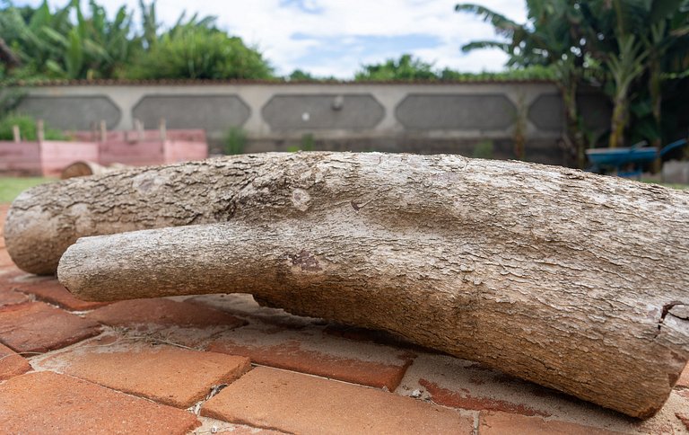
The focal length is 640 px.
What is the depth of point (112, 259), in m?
0.663
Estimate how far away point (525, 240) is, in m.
0.582
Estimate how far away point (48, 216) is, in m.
0.794
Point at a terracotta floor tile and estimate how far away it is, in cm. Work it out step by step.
Pixel: (152, 371)
Endpoints: (41, 362), (248, 369)
Span in pixels = √((248 - 41)² + (369 - 362)²) = 207 px
True span ≈ 20.0 cm
Depth = focal length × true span / span in pixels = 640 × 20.0 / 207 = 61.8 cm
